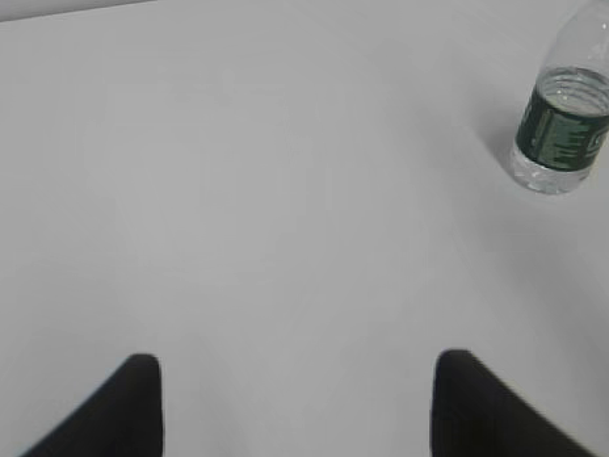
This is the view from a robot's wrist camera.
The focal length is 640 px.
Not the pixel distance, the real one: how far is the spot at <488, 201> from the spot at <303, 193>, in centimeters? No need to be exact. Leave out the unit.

14

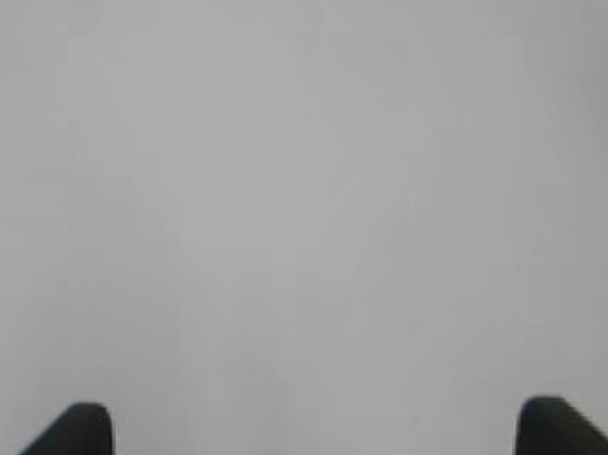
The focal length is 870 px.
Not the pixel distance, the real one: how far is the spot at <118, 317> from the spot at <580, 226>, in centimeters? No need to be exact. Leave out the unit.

24

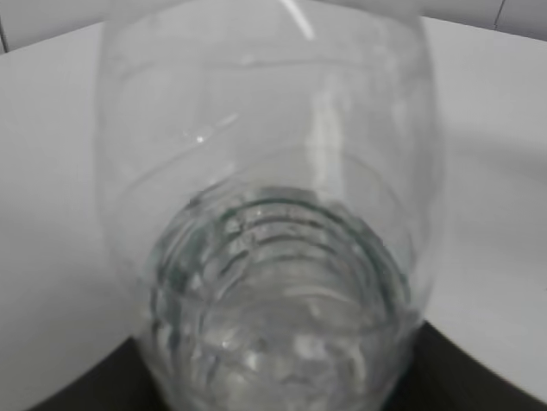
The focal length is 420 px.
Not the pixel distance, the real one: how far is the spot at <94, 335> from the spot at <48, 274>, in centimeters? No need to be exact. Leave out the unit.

4

